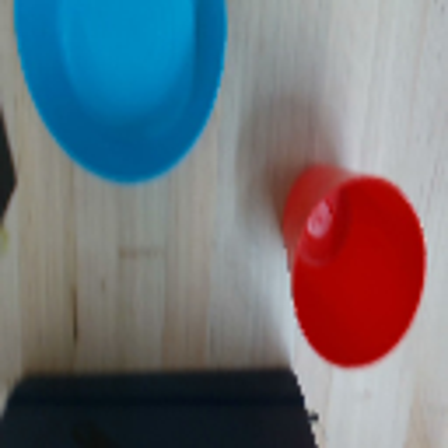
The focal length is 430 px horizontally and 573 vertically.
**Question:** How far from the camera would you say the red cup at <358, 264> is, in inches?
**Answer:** Roughly 10.7 inches.

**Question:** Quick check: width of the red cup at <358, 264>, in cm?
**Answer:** Roughly 7.8 centimetres.

